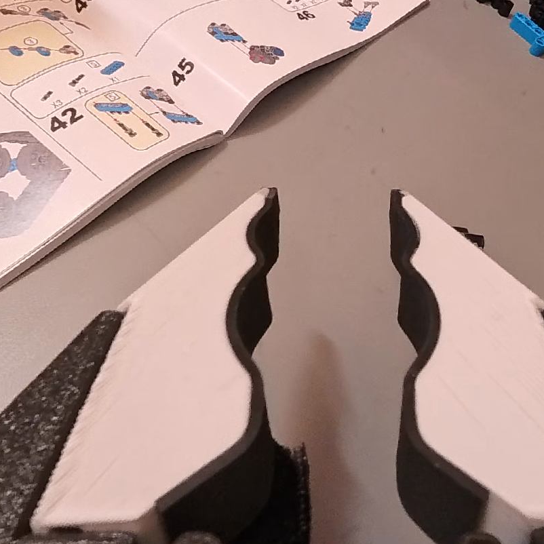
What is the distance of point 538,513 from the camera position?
61mm

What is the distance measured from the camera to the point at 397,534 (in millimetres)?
166

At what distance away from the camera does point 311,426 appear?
0.181 metres

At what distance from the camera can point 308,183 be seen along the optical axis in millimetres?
234

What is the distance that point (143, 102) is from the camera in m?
0.231

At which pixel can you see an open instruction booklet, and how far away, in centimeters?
(45, 90), 22.4 centimeters

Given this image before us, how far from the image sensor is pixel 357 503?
6.68 inches
